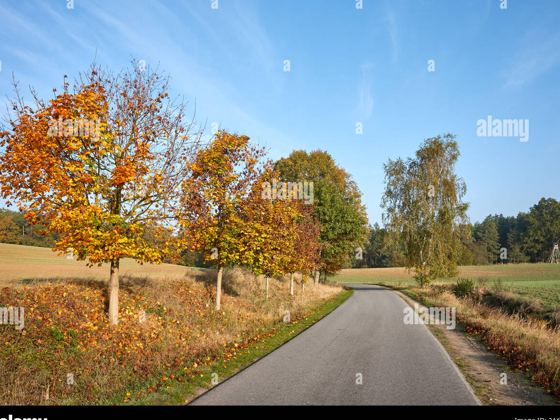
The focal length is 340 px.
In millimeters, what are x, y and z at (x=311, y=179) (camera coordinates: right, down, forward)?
(4034, -3886, 43089)

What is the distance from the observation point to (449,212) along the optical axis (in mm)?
30587

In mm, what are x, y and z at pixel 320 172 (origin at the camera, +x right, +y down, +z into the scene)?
(5318, -4853, 44040)

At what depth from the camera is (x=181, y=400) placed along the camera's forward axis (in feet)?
20.8

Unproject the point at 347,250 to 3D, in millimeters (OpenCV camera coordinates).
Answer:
(6735, 3984, 33187)

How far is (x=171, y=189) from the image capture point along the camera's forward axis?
10887mm

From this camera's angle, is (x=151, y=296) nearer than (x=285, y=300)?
Yes

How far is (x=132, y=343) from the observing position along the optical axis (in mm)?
9745

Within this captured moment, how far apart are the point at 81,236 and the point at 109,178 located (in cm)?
192

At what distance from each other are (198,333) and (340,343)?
476 cm

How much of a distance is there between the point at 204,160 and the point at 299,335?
755 centimetres

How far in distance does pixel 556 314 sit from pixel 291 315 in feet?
49.0

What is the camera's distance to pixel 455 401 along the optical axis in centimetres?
596

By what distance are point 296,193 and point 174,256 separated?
15.0m

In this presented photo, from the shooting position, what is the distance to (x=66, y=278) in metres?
13.7

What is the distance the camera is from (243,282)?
23.2 m

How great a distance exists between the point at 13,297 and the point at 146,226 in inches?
156

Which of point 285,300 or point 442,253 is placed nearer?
point 285,300

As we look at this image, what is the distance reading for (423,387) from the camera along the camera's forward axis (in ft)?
21.9

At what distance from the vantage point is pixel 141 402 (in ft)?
20.6
